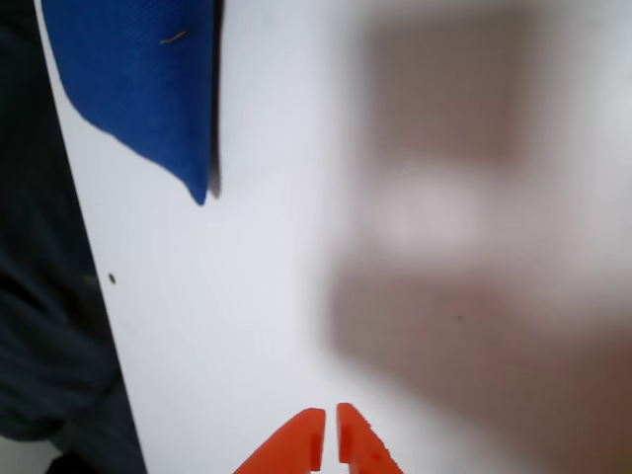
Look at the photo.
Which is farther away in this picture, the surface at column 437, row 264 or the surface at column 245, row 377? the surface at column 245, row 377
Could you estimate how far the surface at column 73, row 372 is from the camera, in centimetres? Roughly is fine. roughly 45 cm
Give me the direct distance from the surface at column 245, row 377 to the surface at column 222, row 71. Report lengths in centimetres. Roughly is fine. roughly 16 cm
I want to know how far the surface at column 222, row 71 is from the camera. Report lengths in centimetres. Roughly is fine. roughly 14 cm
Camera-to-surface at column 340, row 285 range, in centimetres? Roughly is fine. roughly 14 cm
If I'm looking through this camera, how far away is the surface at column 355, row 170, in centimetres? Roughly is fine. roughly 12 cm
